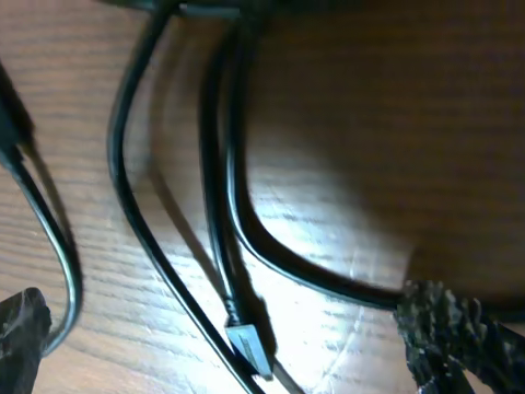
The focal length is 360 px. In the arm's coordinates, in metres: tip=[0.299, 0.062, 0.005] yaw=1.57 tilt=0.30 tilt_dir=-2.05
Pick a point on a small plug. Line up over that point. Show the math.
Small plug: pixel (247, 345)
Where the gripper would land: (232, 293)
Error right in the image: about 0.005 m
Error up in the image: about -0.017 m
Image right, in the arm's axes = (cos(yaw), sin(yaw)) = (cos(1.57), sin(1.57)) = (0.001, 1.000)
Image up, in the arm's axes = (-sin(yaw), cos(yaw)) = (-1.000, 0.001)
Move = error right * image right + error up * image up = 0.005 * (0.001, 1.000) + (-0.017) * (-1.000, 0.001) = (0.017, 0.005) m
Goal = tip + move = (0.299, 0.062) + (0.017, 0.005) = (0.316, 0.067) m
Length of the move = sqrt(0.017^2 + 0.005^2) = 0.018 m
Lined up to begin with (within 0.02 m)? 0.018 < 0.02, so yes
